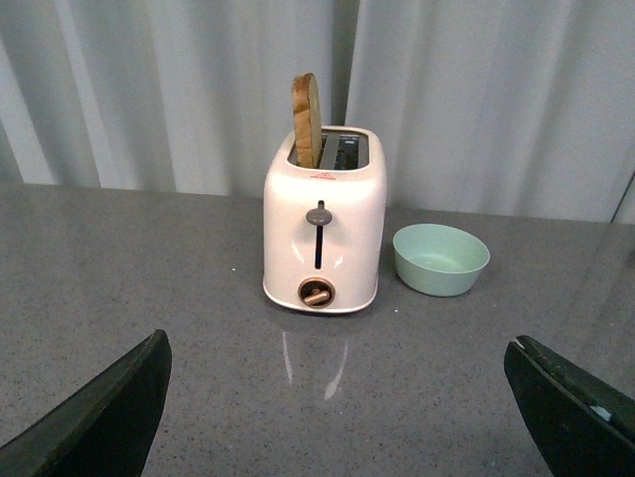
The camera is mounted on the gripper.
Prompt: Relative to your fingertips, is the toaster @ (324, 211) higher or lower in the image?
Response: higher

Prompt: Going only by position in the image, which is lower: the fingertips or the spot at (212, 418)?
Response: the spot at (212, 418)

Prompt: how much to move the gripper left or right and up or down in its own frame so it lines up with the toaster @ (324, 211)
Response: right 1.7 centimetres / down 8.8 centimetres

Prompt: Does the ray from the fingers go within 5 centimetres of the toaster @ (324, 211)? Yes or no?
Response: no

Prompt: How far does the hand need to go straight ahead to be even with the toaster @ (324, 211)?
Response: 28.3 centimetres

